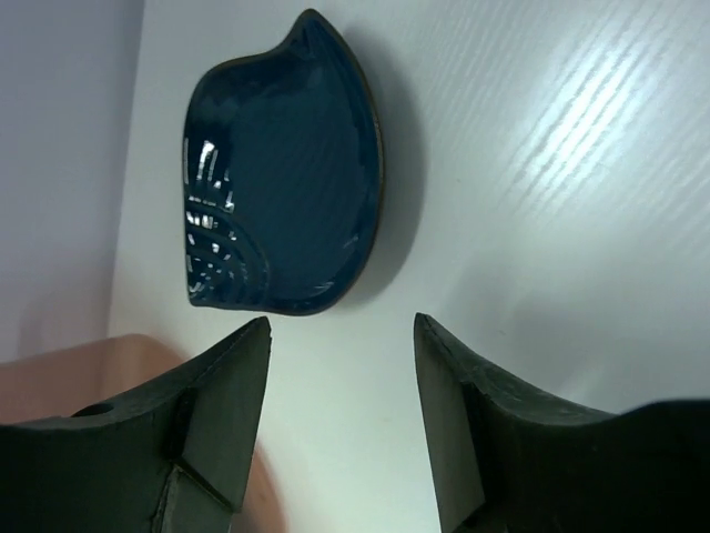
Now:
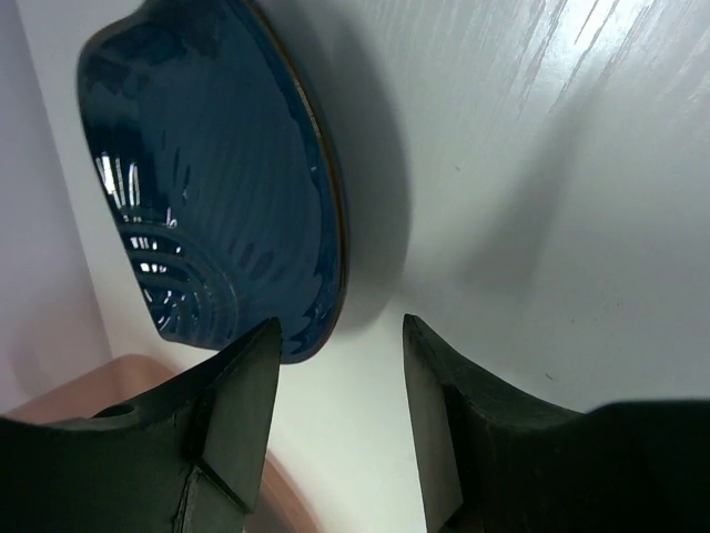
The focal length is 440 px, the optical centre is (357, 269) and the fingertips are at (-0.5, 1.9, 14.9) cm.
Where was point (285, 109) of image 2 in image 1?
[355, 135]
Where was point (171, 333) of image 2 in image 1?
[201, 300]
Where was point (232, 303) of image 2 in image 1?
[263, 276]
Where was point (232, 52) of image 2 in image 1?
[323, 89]
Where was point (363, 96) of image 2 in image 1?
[404, 126]
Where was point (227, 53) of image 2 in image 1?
[319, 89]
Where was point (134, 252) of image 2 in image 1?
[190, 226]
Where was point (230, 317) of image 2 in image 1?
[259, 287]
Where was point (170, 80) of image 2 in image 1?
[266, 101]
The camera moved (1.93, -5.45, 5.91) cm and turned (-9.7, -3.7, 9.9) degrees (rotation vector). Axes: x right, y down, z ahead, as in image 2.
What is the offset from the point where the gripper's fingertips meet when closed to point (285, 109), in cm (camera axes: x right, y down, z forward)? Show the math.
Match in image 1: (355, 135)
Lens distortion: small
With the camera's turn undone = (355, 135) rotated by (9.7, 3.7, -9.9) degrees = (353, 49)
Disparity in x = 353 - 285 = 68 px
Pixels from centre = 353 - 357 = -4 px
Depth = (focal length * move right - pixels from centre * move ahead) / disparity = (440 * 1.93 - (-4) * 5.91) / 68 = (849.2 - (-23.64)) / 68 = 872.84 / 68 = 12.8 cm
Right of the camera = (x - centre x) * depth / focal length = (285 - 357) * 12.8 / 440 = -2.1 cm
Down from the camera = (y - centre y) * depth / focal length = (109 - 269) * 12.8 / 440 = -4.7 cm
From the fingertips = (right, down, depth) - fingertips = (-2.1, -4.7, 12.8) - (-0.5, 1.9, 14.9) = (-1.6, -6.6, -2.1) cm
Would the fingertips close on that exact spot? no
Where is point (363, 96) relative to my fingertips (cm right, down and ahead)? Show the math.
Match in image 1: (404, 126)
Lens distortion: small
With the camera's turn undone = (404, 126) rotated by (9.7, 3.7, -9.9) degrees = (403, 28)
Disparity in y = 28 - 96 = -68 px
Pixels from centre = 28 - 269 = -241 px
Depth = (focal length * move down - pixels from centre * move ahead) / disparity = (440 * (-5.45) - (-241) * 5.91) / (-68) = (-2398 - (-1424.31)) / (-68) = -973.69 / (-68) = 14.3 cm
Right of the camera = (x - centre x) * depth / focal length = (363 - 357) * 14.3 / 440 = 0.2 cm
Down from the camera = (y - centre y) * depth / focal length = (96 - 269) * 14.3 / 440 = -5.6 cm
From the fingertips = (right, down, depth) - fingertips = (0.2, -5.6, 14.3) - (-0.5, 1.9, 14.9) = (0.7, -7.5, -0.6) cm
Would the fingertips close on that exact spot? no
